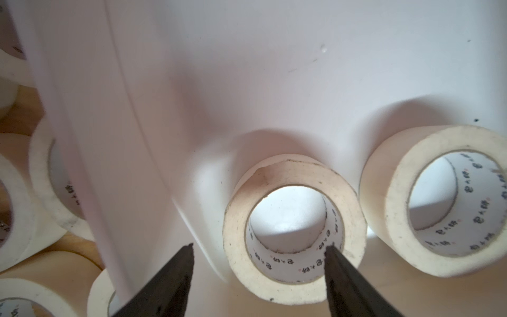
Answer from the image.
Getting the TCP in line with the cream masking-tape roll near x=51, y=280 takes 18.1 centimeters left and 7.7 centimeters down.
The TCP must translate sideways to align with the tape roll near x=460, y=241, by 17.7 centimeters right.
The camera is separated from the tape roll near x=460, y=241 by 15.3 centimeters.
